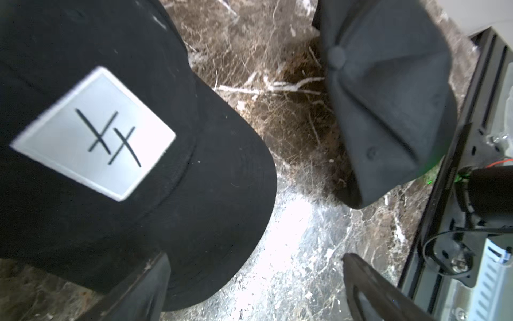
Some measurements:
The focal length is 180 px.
With x increasing toward the image's left edge, which of the white tag seen at column 98, row 137 or the black cap seen at column 387, row 55 has the larger x?
the white tag

Is the list [the black cap seen at column 387, row 55, the white tag seen at column 98, row 137] already sorted by image x from smallest to largest, with x growing rightward?
no

Looking from the bottom of the picture upward, is the white tag seen at column 98, row 137 seen earlier than the black cap seen at column 387, row 55?
yes

